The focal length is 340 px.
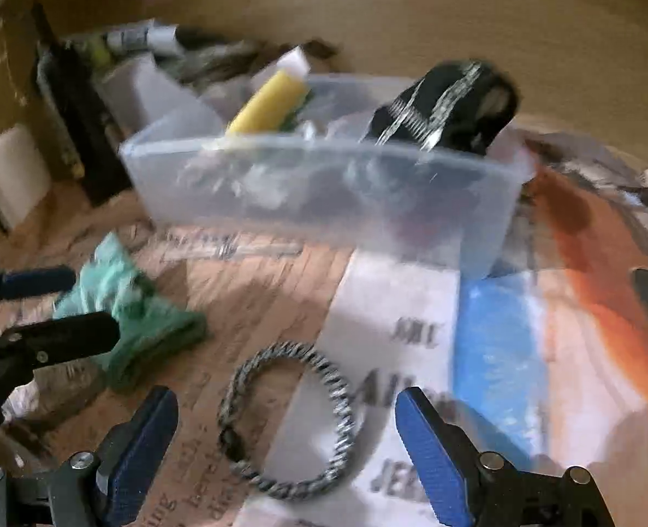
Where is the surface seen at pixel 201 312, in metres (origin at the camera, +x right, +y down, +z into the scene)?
(-0.063, 0.025, 0.165)

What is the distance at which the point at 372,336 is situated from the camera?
15.5cm

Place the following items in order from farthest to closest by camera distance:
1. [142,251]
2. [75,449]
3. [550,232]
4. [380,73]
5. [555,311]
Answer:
1. [380,73]
2. [142,251]
3. [550,232]
4. [555,311]
5. [75,449]

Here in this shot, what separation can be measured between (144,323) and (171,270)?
0.065 metres

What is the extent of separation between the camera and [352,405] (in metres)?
0.128

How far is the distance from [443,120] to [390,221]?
0.206 feet

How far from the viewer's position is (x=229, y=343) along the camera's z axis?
0.516ft

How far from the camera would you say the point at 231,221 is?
22.8 cm

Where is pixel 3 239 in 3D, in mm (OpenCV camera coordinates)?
(-390, -48, 273)

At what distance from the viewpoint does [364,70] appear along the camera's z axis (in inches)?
14.01

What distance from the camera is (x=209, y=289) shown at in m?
0.192

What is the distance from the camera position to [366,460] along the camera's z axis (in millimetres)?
109

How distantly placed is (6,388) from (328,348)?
0.443ft

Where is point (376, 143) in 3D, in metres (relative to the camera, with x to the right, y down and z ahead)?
(0.026, -0.058, 0.154)

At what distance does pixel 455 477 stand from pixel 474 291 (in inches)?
4.88

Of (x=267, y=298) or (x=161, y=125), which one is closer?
(x=267, y=298)

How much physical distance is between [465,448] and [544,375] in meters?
0.083

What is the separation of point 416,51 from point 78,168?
402 mm

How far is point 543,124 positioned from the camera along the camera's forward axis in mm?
300

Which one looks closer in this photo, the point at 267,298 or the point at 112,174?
the point at 267,298

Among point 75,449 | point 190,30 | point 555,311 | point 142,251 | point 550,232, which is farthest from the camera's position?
point 190,30

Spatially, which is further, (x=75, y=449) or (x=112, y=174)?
(x=112, y=174)

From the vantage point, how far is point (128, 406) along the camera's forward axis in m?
0.129
